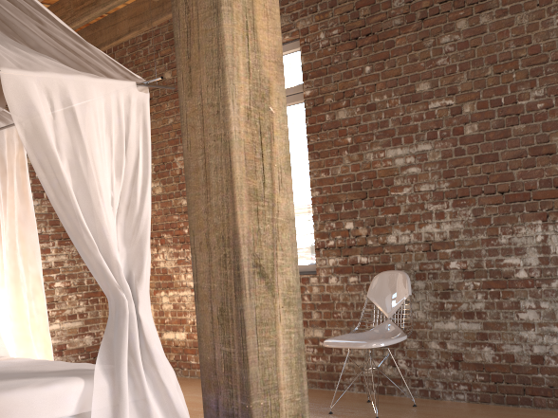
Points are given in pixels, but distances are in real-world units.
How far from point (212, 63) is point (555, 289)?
2.84 meters

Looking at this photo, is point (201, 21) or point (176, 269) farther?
point (176, 269)

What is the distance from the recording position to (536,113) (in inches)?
196

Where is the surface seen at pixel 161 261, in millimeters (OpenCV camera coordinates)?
(-1068, 482, 7728)

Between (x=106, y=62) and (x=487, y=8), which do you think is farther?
(x=487, y=8)

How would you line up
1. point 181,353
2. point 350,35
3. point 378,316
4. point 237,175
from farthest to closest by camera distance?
point 181,353 → point 350,35 → point 378,316 → point 237,175

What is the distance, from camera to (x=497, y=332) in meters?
5.18

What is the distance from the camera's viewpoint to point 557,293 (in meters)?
4.88

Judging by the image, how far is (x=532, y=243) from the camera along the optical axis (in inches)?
197

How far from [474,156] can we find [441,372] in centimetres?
145

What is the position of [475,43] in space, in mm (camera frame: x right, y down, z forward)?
(1231, -1039, 5267)

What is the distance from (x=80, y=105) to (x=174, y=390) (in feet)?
5.34

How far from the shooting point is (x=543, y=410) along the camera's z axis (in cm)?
492

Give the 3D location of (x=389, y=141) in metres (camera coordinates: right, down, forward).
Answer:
(0.76, -0.46, 5.78)

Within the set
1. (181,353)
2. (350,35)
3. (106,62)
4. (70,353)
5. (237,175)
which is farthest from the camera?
(70,353)

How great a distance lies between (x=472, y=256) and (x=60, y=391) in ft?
8.62

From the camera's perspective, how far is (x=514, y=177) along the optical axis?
5076 mm

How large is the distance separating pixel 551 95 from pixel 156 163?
394 cm

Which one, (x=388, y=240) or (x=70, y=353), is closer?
(x=388, y=240)

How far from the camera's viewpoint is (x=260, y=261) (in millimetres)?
2997

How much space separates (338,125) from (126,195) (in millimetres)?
1980

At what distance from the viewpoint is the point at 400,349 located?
18.9 ft

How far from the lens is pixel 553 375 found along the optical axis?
16.1 ft
